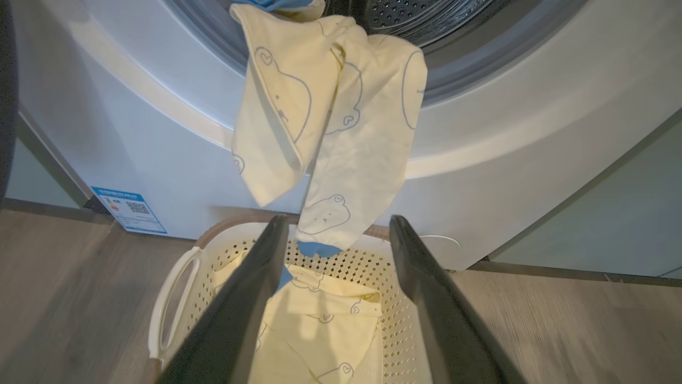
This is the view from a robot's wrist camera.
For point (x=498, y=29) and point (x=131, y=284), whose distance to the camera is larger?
point (x=131, y=284)

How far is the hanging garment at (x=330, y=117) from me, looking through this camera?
225 mm

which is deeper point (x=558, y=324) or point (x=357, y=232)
point (x=558, y=324)

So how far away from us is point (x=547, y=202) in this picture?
311 mm

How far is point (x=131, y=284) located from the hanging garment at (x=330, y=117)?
426 mm

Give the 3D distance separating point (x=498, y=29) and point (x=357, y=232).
261 mm

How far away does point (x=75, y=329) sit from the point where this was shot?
350 mm

